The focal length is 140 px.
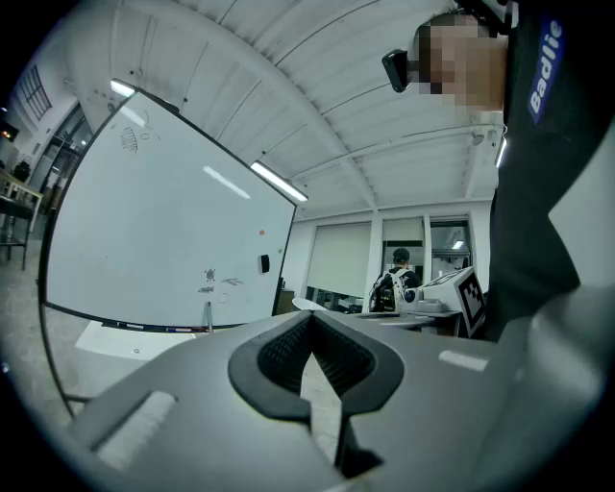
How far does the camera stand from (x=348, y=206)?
3.15 m

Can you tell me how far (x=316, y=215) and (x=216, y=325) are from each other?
332.4 centimetres

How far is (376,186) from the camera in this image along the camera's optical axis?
2393 mm

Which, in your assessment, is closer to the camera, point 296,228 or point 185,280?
point 185,280

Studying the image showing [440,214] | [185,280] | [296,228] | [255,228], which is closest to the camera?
[185,280]

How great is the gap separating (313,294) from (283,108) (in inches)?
157.86

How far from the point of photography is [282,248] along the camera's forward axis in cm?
101.9

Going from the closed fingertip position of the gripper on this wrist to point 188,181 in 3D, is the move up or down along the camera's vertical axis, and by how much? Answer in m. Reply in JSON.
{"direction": "up", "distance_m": 0.309}

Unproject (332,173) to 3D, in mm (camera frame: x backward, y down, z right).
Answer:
(-2296, -1129, 380)

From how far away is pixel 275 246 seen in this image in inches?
37.57

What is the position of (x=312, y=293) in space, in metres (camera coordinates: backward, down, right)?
(-3.887, 1.489, 0.094)

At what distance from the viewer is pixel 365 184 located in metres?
2.29

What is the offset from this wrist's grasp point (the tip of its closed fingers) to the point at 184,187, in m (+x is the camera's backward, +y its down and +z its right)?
(-0.372, -0.276, -0.535)

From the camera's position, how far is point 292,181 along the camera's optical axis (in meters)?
2.51

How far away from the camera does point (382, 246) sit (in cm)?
284.1

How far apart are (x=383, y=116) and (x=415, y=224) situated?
2121 millimetres

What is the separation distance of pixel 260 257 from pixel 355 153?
162.2 centimetres

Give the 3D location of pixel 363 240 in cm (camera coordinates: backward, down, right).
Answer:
(-307.3, 0.9, 119.6)

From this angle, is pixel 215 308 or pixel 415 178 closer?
pixel 215 308

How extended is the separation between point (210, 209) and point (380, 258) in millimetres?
2836

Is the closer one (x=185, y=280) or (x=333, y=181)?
(x=185, y=280)

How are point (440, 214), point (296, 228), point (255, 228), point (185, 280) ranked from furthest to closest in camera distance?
point (296, 228) > point (440, 214) > point (255, 228) > point (185, 280)

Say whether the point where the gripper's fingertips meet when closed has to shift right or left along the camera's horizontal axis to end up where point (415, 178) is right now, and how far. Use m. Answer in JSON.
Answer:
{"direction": "right", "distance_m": 1.680}

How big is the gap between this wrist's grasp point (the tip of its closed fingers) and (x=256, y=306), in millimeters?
858

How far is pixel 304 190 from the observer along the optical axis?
2954mm

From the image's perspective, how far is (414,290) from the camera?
0.17m

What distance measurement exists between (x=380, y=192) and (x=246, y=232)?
2.58 meters
